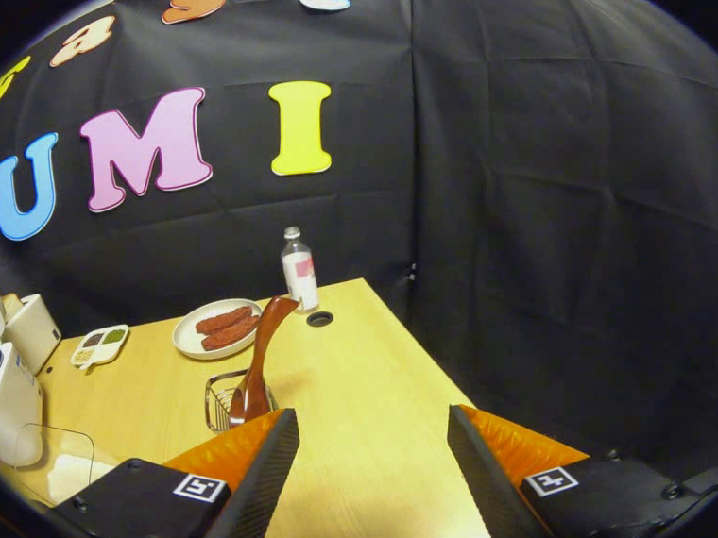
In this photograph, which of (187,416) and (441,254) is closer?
(187,416)

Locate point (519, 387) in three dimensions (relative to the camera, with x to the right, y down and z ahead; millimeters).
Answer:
(468, 391, 735)

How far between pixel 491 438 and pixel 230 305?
67.5 cm

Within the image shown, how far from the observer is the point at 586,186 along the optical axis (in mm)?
484

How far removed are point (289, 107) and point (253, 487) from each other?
88.3cm

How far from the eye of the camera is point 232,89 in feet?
2.038

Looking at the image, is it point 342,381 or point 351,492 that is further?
point 342,381

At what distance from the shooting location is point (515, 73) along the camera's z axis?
52.2cm

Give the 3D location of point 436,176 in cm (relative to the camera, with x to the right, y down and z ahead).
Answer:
(23.3, -32.1, 85.6)

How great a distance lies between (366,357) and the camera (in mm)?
486

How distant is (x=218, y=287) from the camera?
2.564 feet

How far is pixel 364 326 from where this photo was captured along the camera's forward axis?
58.0 cm

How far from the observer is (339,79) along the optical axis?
28.93 inches

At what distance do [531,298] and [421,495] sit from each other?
60.9cm

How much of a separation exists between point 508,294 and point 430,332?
39.4cm

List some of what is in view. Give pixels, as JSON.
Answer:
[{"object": "wire chopstick holder", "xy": [227, 402]}, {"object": "wooden spoon", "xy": [257, 360]}]

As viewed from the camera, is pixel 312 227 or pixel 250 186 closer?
pixel 250 186

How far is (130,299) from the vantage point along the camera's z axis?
67.6 centimetres
